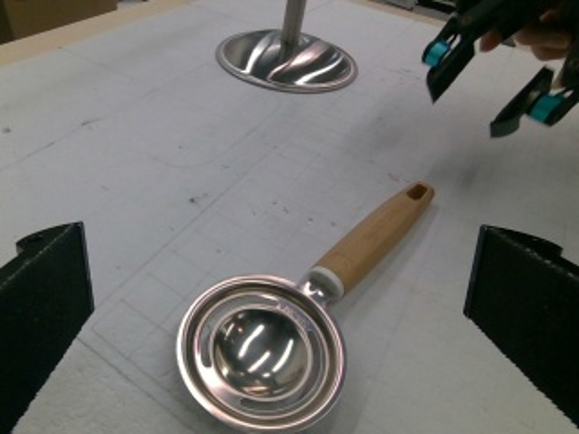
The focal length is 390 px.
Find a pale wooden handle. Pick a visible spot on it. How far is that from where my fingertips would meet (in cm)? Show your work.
Where the fingertips would meet: pixel (274, 239), depth ≈ 11.2 cm
Pale wooden handle: pixel (351, 257), depth ≈ 19.9 cm
Ahead = object depth − fingertip depth = 19.9 − 11.2 = 8.7 cm
Right of the fingertips ≈ 4.8 cm
Down from the fingertips ≈ 1.5 cm
Total distance = √(ahead² + right² + down²) = √(8.7² + 4.8² + 1.5²) = 10.0 cm
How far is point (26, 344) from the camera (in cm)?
6.8
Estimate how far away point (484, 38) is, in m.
0.261
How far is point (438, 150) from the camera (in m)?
0.320
